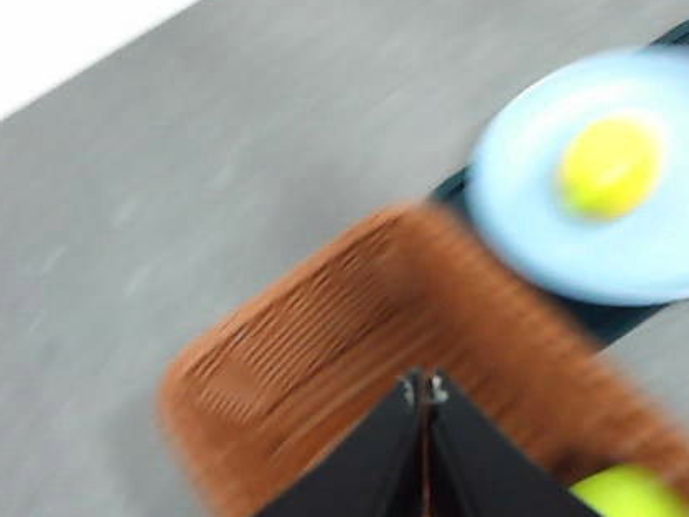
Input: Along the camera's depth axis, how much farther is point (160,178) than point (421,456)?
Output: 50.8 cm
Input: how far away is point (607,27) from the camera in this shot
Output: 56.4 cm
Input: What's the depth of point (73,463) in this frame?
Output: 50.2 cm
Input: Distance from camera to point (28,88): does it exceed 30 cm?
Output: yes
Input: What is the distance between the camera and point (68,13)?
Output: 69.3 cm
